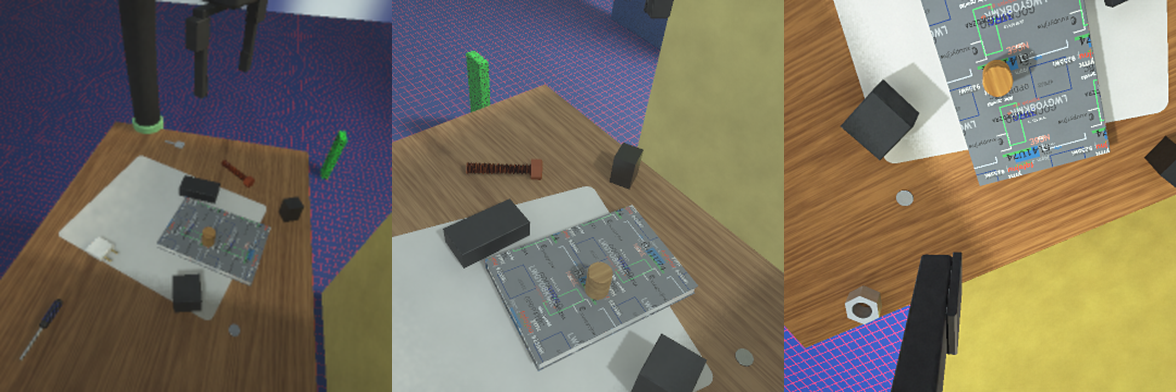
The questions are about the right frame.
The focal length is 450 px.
Input: Need depth of the block @ 881,120 from the camera. Give it in cm. No need to be exact.
Output: 40
Input: How big is the depth gap between the point at 905,289 and the cylinder @ 996,79? Give it in cm. No need to be exact.
Output: 16
Input: is the camera less than 100 centimetres away from the coin @ 905,197
(Y/N)
Output: Y.
Input: Checking: how far is the nut @ 861,310 from my camera right now? Give it in cm. No need to be exact.
Output: 55
Input: Give an estimate of the distance between the nut @ 861,310 and the point at 991,199. Give it in cm. No need to be exact.
Output: 22
Input: Can you tell how far the point at 1116,13 is from the camera? Give it in cm. No need to be exact.
Output: 41
Input: Quick one: how much further out is the point at 991,199 than the book @ 1043,88? Give it in cm. No need to be exact.
Output: 7
